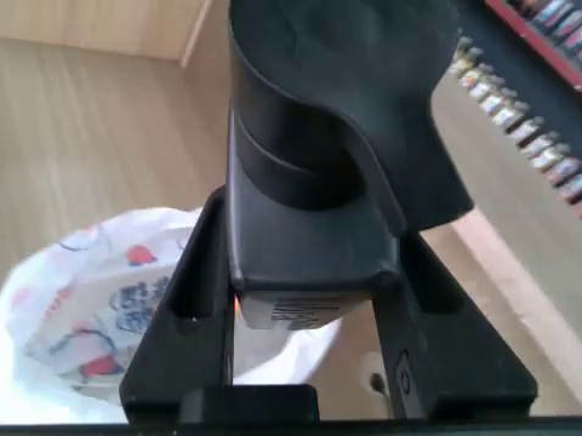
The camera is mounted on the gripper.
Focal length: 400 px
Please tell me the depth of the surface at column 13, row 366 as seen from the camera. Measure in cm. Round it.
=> 24
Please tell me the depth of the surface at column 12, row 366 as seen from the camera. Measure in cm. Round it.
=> 24
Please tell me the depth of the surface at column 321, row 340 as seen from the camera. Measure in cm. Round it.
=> 40
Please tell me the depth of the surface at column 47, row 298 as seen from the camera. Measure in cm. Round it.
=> 30
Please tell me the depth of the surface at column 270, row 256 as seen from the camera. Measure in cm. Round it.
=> 8
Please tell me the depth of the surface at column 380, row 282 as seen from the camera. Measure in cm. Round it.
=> 8
